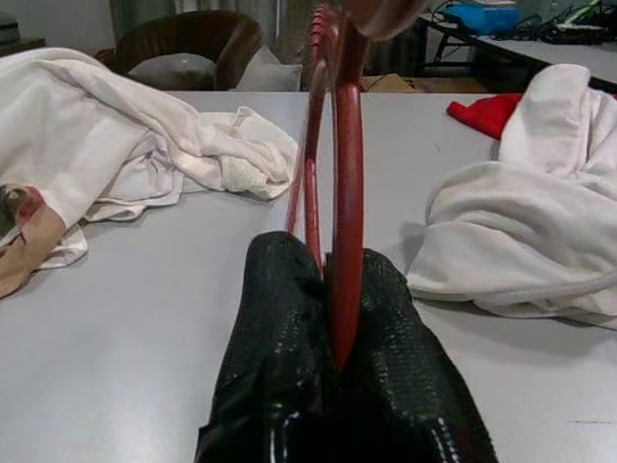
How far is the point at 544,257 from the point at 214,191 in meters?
0.282

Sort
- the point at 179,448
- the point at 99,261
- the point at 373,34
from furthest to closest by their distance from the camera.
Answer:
the point at 99,261, the point at 179,448, the point at 373,34

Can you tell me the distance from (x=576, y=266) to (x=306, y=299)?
0.246m

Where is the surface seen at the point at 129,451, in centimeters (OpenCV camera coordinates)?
(-8.0, 9.8, 20.4)

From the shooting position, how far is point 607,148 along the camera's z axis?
1.416 ft

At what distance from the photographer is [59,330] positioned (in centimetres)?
26.7

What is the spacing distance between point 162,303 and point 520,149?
0.403 metres

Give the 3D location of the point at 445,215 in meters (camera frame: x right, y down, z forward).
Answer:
(0.088, -0.010, 0.304)

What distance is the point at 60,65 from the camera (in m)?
0.373

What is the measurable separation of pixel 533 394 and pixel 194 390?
172 mm

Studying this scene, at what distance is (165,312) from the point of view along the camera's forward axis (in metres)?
0.285

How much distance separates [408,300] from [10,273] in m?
0.313

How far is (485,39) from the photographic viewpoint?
1403mm

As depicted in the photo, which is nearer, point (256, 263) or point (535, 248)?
point (256, 263)

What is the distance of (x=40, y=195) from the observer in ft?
1.125

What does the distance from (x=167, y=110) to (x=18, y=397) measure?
288 millimetres

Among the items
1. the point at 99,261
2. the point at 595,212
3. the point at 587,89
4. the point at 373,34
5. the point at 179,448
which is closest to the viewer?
the point at 373,34

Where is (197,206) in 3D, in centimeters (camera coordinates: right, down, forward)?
(-10.0, -2.2, 40.9)

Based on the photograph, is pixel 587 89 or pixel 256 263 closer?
pixel 256 263

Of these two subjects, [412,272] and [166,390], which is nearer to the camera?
[166,390]

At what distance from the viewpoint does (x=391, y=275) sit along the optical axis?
0.078 m

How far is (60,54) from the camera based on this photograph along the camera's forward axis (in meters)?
0.397

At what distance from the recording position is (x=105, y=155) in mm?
378
